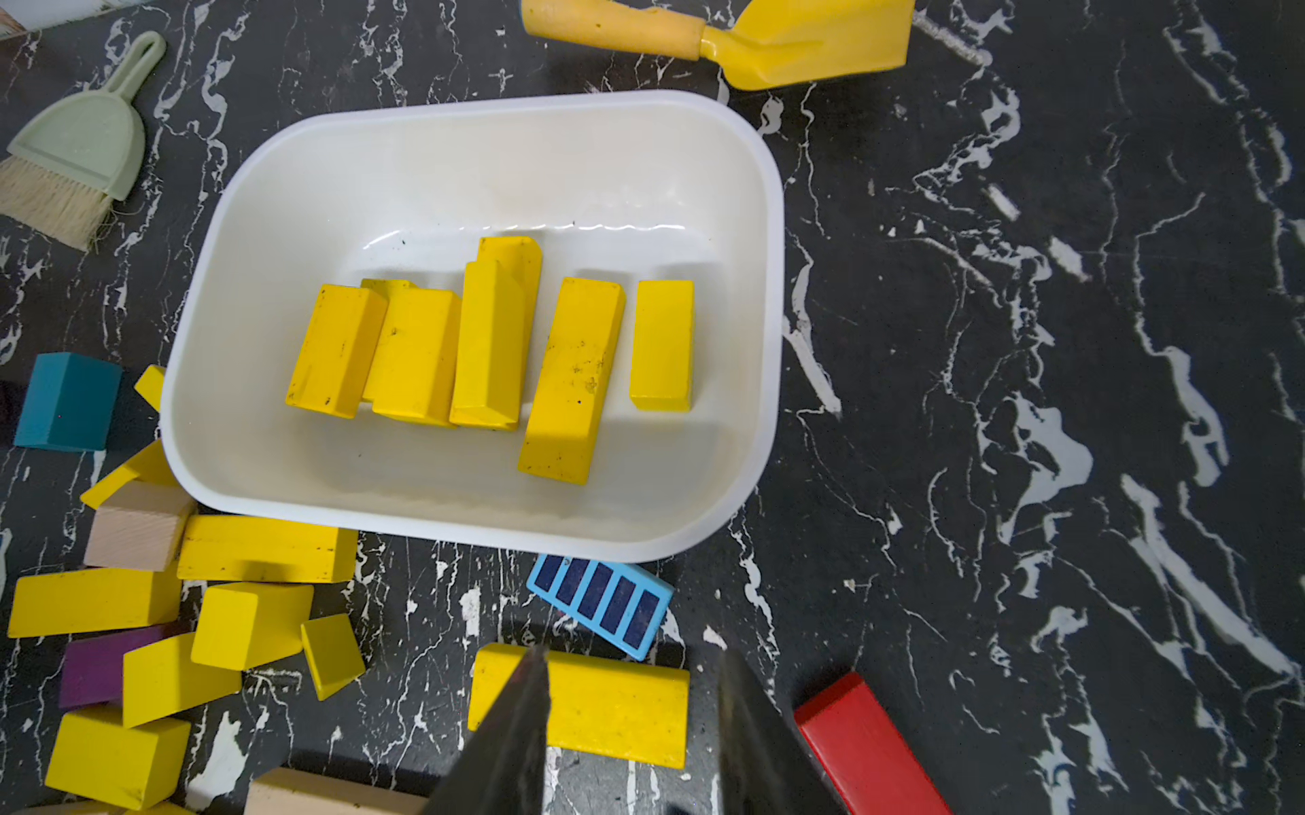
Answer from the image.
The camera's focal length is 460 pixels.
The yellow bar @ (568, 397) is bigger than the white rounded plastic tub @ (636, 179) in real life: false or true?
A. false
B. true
A.
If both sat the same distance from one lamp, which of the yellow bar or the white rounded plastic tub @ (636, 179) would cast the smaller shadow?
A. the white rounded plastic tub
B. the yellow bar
B.
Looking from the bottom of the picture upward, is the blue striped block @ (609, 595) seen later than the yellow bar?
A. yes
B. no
B.
